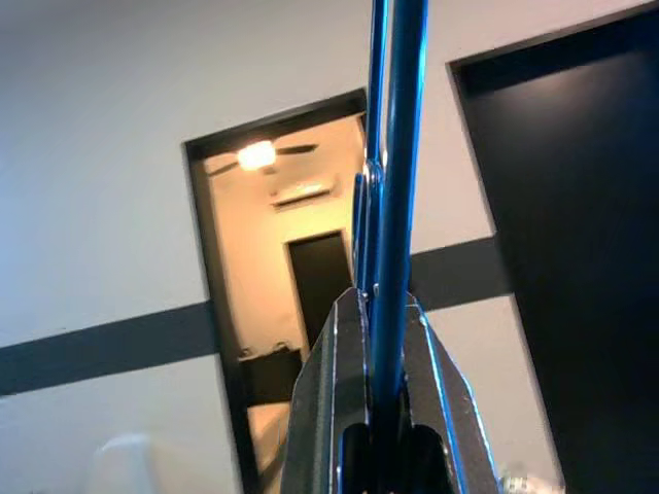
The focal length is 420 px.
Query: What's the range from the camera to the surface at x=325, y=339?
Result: 8.3 cm
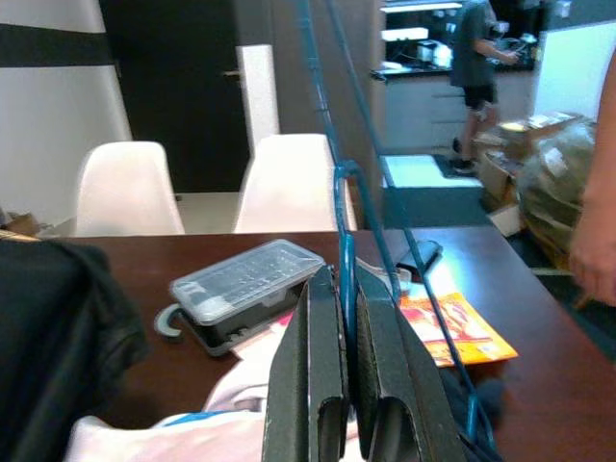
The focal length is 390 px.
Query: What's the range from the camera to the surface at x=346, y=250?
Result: 10.4 cm
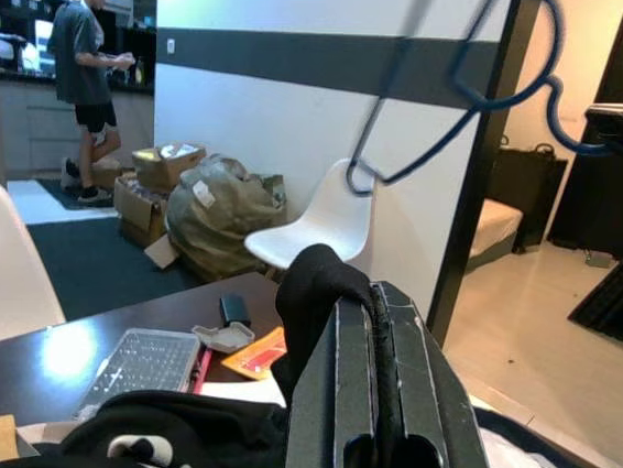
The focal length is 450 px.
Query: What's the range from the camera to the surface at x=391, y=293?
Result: 10.0 cm
